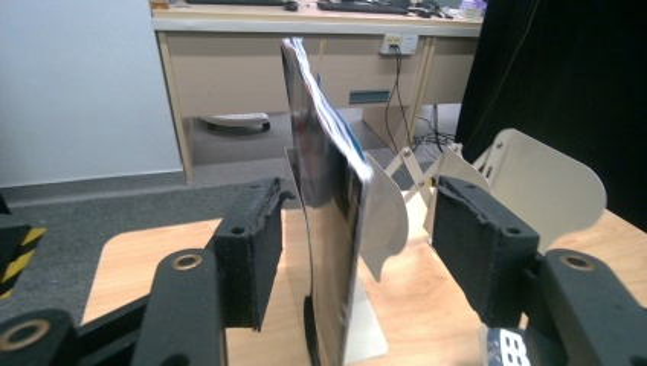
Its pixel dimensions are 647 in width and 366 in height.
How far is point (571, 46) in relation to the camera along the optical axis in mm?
1328

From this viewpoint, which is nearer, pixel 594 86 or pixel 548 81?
pixel 594 86

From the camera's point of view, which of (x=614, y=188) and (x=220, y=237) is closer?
(x=220, y=237)

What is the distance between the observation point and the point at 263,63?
140.1 centimetres

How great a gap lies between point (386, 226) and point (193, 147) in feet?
5.757

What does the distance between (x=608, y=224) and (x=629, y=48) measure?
99.7 cm

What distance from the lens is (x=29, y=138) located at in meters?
1.309

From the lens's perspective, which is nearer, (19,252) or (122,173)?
(19,252)

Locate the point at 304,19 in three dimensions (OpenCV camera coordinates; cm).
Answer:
(-8.1, -66.8, 134.3)

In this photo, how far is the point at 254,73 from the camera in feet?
4.647

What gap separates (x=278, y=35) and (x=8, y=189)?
130.9 cm

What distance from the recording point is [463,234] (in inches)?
3.37

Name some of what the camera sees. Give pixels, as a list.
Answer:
- magazine [328, 189]

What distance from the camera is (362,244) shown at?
42.1cm

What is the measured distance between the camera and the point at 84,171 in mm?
1452

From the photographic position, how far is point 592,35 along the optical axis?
1245 mm

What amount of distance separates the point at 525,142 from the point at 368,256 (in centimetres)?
24.0

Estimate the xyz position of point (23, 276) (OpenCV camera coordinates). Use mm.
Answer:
(-1029, 321, 1125)
